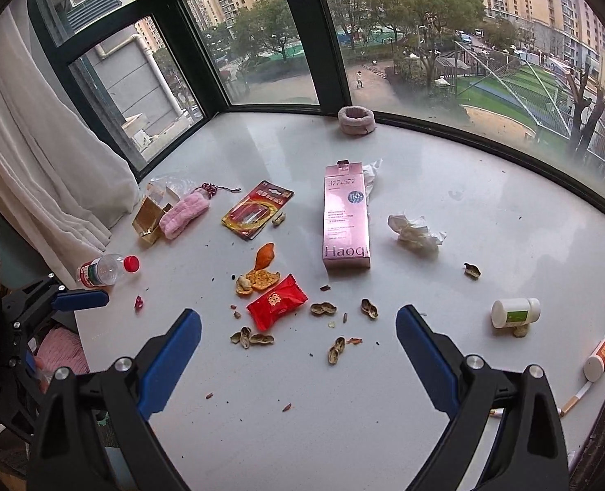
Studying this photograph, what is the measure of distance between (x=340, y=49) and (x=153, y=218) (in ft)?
1.733

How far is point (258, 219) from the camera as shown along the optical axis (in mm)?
404

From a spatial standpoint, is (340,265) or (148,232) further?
(148,232)

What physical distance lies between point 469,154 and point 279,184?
37.0 cm

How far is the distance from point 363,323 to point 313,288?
78 mm

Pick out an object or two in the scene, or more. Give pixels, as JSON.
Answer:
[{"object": "white pill bottle", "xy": [515, 312]}]

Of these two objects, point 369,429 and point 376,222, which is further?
point 376,222

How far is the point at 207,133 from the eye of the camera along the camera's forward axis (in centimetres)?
71.5

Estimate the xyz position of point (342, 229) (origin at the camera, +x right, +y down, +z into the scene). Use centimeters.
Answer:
(5.0, -2.0, 31.2)

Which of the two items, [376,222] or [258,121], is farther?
[258,121]

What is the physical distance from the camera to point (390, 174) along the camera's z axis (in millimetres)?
392

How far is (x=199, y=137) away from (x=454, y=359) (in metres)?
0.854

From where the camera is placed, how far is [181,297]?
360 millimetres

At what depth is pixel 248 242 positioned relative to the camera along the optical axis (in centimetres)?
38.8

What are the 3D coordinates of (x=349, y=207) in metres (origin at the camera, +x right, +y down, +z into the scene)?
(0.062, -0.050, 0.323)

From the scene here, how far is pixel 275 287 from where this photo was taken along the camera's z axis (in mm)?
311

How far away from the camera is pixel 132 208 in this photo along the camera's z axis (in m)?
0.577

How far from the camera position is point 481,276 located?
0.254m
